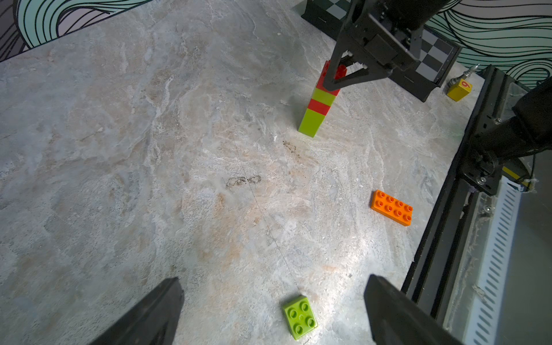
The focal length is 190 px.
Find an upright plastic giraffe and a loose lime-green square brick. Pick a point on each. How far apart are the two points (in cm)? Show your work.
Upright plastic giraffe: pixel (316, 110), depth ≈ 30.1 cm
Loose lime-green square brick: pixel (300, 316), depth ≈ 24.3 cm
Offset across the image ≈ 26.3 cm
Depth offset = 30.1 − 24.3 = 5.8 cm
Total distance = √(offset across the image² + depth offset²) = √(26.3² + 5.8²) = 26.9 cm
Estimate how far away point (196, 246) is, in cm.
26.4
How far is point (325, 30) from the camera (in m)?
0.474
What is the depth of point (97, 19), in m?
0.407
